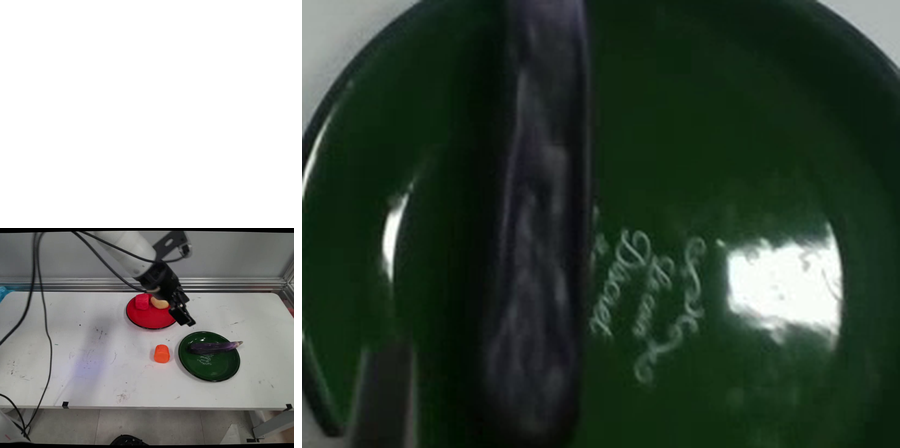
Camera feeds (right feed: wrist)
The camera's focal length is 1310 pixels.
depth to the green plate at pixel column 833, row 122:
46.2 cm
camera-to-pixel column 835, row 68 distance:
45.9 cm
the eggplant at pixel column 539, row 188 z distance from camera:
41.0 cm
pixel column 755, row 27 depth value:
46.5 cm
